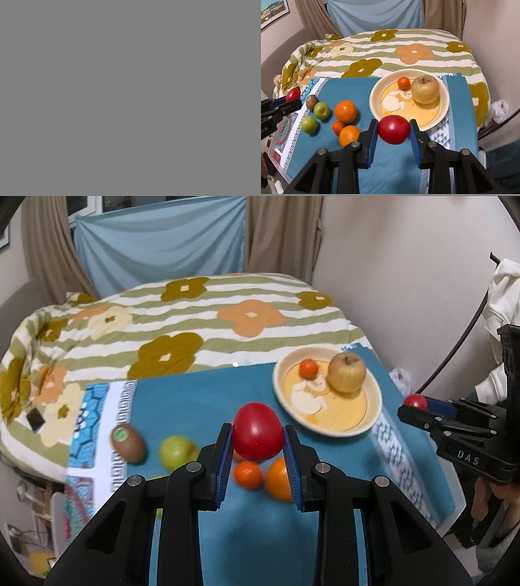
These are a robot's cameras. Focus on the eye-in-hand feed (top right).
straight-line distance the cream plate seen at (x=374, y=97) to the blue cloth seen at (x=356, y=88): 112mm.
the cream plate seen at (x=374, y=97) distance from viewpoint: 295mm.
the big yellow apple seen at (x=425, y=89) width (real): 67mm.
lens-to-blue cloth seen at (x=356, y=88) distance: 371mm.
